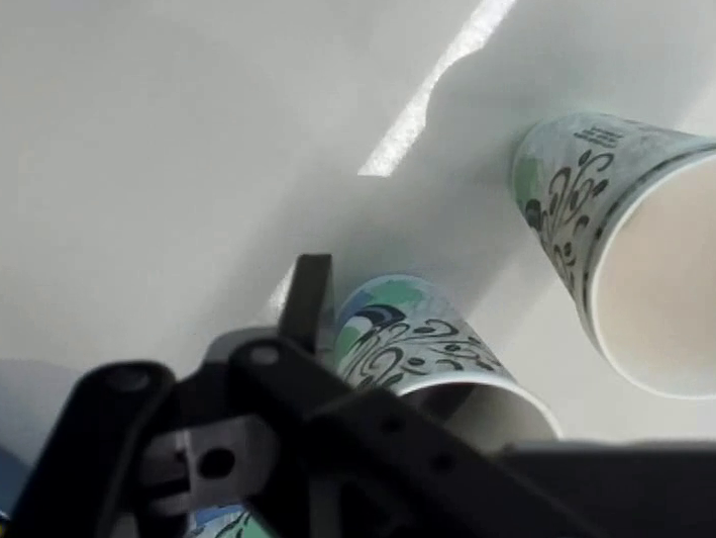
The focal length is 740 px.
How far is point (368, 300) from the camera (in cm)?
32.8
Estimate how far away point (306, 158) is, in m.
0.326
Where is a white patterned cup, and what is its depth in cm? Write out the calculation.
Position in the image: (647, 199)
Opposite edges: (646, 389), (691, 135)
Size in pixels = sqrt((691 - 646)^2 + (389 - 135)^2) = 258 px
Actual size ≈ 8.5 cm
Depth = focal length * actual size / size in pixels = 740 * 8.5 / 258 = 24.4 cm
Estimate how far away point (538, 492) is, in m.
0.077
